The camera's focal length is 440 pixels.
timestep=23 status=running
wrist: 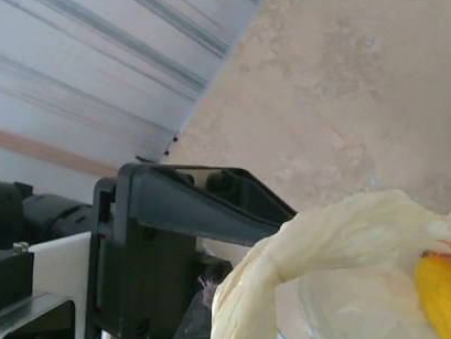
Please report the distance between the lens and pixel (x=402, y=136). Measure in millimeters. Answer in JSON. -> {"result_mm": 493}
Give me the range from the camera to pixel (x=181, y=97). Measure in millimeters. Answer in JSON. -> {"result_mm": 803}
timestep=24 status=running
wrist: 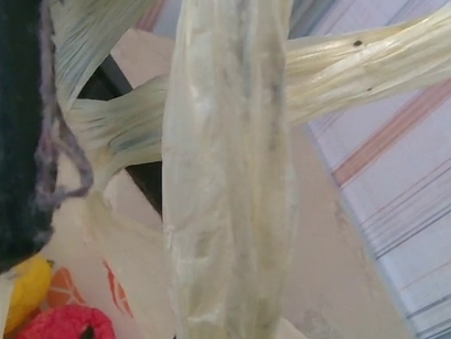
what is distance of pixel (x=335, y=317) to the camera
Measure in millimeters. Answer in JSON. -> {"result_mm": 488}
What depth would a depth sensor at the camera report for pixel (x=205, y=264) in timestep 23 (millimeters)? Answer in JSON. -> {"result_mm": 206}
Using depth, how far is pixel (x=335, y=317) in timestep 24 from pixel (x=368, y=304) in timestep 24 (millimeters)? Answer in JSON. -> {"result_mm": 68}
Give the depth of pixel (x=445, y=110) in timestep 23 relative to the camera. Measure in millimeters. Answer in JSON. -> {"result_mm": 470}
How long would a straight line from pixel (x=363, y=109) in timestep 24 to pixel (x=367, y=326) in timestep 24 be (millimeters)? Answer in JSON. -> {"result_mm": 328}
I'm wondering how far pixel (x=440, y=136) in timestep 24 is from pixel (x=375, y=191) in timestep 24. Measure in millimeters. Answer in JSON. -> {"result_mm": 120}
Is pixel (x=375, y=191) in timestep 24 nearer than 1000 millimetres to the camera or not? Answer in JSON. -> {"result": true}
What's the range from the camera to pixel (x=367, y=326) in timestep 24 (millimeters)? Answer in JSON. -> {"result_mm": 507}
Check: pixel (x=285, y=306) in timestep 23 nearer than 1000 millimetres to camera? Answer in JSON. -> {"result": true}
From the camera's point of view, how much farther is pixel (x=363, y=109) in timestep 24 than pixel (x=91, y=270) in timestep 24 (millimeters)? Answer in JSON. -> {"result_mm": 312}
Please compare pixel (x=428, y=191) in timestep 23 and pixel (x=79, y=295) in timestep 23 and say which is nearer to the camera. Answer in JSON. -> {"result": "pixel (x=79, y=295) in timestep 23"}
